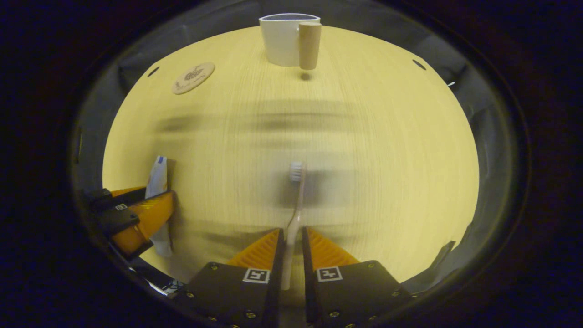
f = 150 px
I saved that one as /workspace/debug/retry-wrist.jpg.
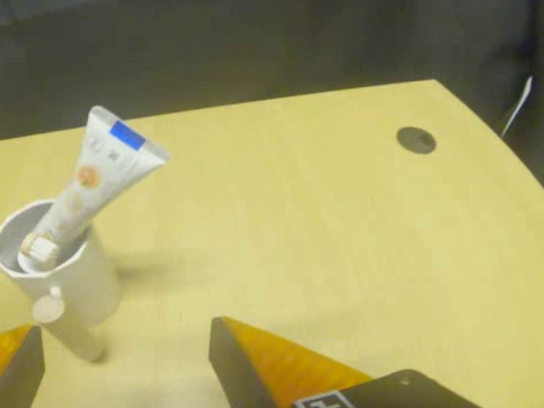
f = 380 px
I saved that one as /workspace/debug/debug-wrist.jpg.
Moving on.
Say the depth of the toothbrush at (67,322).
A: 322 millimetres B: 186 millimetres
B
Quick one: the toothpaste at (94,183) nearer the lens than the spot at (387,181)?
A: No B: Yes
B
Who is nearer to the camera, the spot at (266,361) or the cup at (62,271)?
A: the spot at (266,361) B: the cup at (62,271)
A
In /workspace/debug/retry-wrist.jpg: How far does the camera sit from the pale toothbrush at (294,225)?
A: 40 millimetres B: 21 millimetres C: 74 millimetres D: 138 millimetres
D
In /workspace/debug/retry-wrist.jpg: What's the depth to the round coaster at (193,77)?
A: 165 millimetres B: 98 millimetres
A
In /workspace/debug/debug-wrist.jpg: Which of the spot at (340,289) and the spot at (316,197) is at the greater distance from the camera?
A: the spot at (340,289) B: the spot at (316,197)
B
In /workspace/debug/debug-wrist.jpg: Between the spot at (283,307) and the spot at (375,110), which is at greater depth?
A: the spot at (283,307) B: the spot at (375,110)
B
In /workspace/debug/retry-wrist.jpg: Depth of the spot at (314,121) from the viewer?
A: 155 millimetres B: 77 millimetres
A
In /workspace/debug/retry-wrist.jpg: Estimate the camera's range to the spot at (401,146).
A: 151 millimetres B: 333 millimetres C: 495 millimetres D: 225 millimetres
A
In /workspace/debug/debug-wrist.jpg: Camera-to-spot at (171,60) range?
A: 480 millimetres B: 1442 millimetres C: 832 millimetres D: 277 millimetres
A
